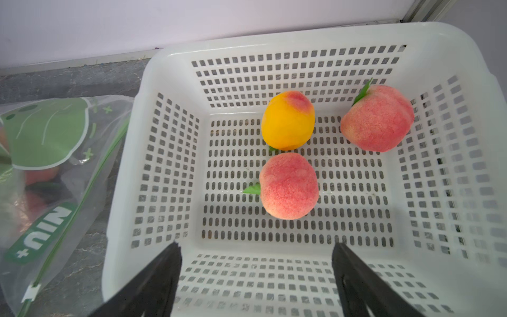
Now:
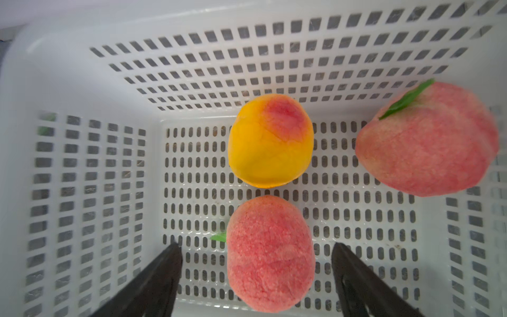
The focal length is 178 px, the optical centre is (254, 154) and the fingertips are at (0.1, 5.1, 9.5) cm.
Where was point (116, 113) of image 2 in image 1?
[187, 104]
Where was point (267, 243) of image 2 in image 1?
[290, 166]
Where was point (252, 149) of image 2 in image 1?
[278, 120]
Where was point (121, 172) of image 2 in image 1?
[185, 142]
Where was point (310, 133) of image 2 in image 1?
[313, 111]
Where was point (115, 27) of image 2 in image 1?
[212, 50]
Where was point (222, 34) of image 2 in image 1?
[266, 56]
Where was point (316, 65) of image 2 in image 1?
[315, 77]
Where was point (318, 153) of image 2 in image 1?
[317, 135]
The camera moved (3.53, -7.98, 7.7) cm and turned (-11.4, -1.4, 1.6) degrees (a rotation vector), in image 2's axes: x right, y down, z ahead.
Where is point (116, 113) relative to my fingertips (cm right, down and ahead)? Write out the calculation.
Match in image 1: (187, 104)
Lens distortion: small
Without the rotation = (187, 104) rotated by (11.4, 1.4, -1.6) degrees = (185, 66)
Parallax in x = 185 - 116 = 69 px
Pixels from centre = 185 - 254 = -69 px
Depth = (focal length * move right - pixels from centre * move ahead) / parallax = (178 * 3.53 - (-69) * 7.7) / 69 = (628.34 - (-531.3)) / 69 = 1159.64 / 69 = 16.8 cm
Right of the camera ~ -13.1 cm
Down from the camera ~ -3.6 cm
From the fingertips = (right, down, depth) - fingertips = (-13.1, -3.6, 16.8) - (0.1, 5.1, 9.5) = (-13.2, -8.7, 7.3) cm
Between the fingers? no
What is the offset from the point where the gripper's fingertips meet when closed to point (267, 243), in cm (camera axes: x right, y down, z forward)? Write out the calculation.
Match in image 1: (290, 166)
Lens distortion: small
Without the rotation = (290, 166) rotated by (11.4, 1.4, -1.6) degrees = (295, 129)
Parallax in y = 129 - 243 = -114 px
Pixels from centre = 129 - 154 = -25 px
Depth = (focal length * move down - pixels from centre * move ahead) / parallax = (178 * (-7.98) - (-25) * 7.7) / (-114) = (-1420.44 - (-192.5)) / (-114) = -1227.94 / (-114) = 10.8 cm
Right of the camera ~ 0.8 cm
Down from the camera ~ 5.1 cm
From the fingertips = (right, down, depth) - fingertips = (0.8, 5.1, 10.8) - (0.1, 5.1, 9.5) = (0.7, 0.0, 1.3) cm
Between the fingers? maybe
